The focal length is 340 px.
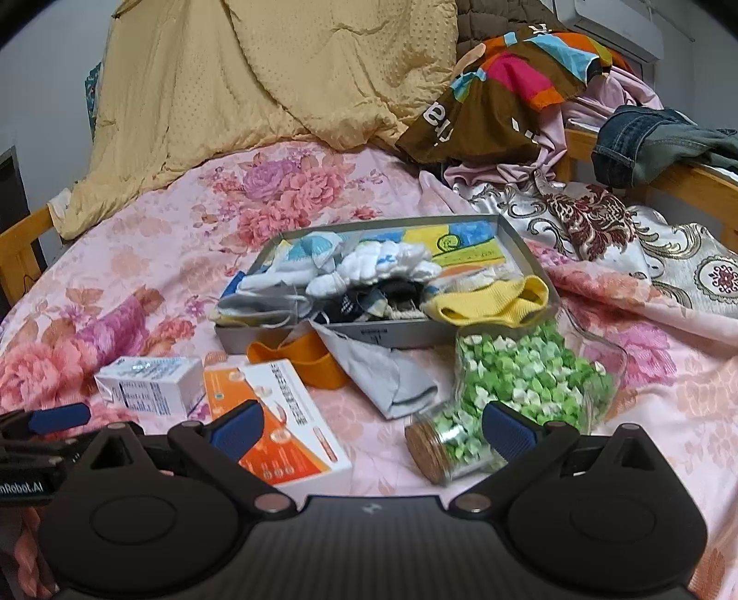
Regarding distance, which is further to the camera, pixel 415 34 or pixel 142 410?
pixel 415 34

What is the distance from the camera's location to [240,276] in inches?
15.98

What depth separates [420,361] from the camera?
31.3cm

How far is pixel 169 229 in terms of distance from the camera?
56.3 cm

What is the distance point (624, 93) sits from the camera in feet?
1.573

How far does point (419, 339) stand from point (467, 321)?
69 mm

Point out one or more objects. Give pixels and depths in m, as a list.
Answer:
- yellow sock [496, 303]: 0.261 m
- grey cloth [387, 374]: 0.266 m
- grey box [392, 334]: 0.313 m

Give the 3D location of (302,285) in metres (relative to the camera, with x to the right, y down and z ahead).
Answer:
(-0.069, -0.036, 0.333)

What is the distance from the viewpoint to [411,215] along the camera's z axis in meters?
0.610

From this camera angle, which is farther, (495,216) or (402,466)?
(495,216)

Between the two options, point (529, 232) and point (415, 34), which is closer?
point (529, 232)

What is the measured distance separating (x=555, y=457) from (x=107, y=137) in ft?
4.255

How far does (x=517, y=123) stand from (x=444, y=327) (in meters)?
0.488

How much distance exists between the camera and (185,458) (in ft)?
0.234

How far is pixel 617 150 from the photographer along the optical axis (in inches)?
13.64

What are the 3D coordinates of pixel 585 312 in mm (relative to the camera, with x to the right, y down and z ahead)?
(232, -10, 323)

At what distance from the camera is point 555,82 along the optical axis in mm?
465

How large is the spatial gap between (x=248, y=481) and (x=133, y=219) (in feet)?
2.306
